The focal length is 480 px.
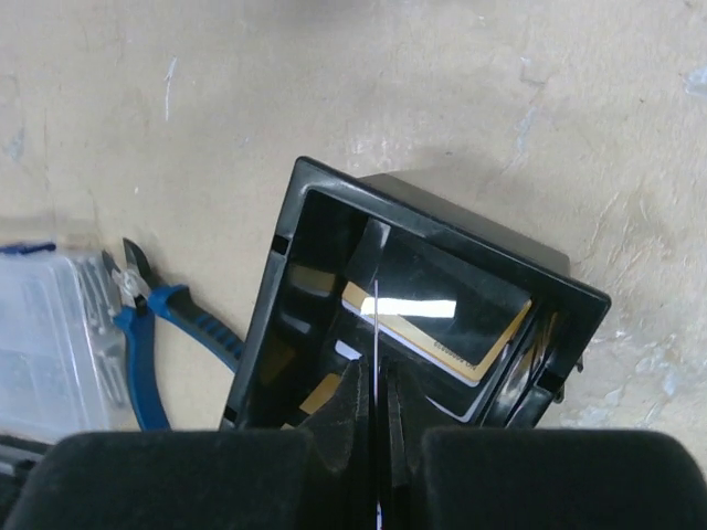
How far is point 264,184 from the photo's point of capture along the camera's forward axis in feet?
0.913

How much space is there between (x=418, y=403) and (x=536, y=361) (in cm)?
8.2

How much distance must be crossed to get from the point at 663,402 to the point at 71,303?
0.353 m

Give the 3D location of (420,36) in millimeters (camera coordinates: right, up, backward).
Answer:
(32, 109, -227)

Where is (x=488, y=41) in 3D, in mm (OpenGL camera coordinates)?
(62, 102, -215)

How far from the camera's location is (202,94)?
0.924 ft

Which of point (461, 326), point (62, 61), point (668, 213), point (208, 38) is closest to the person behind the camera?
point (668, 213)

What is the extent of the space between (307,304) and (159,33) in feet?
0.606

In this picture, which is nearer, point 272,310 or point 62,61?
point 272,310

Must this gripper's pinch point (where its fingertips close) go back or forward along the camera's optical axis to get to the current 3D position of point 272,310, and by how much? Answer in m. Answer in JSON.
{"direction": "forward", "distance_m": 0.056}

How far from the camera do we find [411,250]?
0.809 ft

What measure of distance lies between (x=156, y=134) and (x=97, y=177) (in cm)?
6.0

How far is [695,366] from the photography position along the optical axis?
0.208 meters

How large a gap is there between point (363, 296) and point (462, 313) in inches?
2.16

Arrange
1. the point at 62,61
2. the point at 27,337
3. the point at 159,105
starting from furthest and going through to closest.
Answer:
the point at 27,337 > the point at 62,61 > the point at 159,105

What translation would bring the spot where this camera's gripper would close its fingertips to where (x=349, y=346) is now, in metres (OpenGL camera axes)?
(-0.010, -0.009, -0.131)

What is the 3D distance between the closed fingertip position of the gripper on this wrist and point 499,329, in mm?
112

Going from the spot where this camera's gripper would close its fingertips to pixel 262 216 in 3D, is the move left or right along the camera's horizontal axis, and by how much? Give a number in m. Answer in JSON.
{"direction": "left", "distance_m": 0.060}

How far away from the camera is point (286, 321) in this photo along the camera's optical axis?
0.219 meters

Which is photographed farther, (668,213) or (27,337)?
(27,337)

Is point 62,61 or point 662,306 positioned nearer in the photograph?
point 662,306

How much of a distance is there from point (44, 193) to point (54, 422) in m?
0.167

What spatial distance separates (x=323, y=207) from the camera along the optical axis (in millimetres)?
199

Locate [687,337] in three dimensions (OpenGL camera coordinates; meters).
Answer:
(0.153, -0.033, -0.207)

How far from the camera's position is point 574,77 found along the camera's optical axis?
0.670ft

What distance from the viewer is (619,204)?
0.207 m

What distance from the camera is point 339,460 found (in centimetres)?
7.3
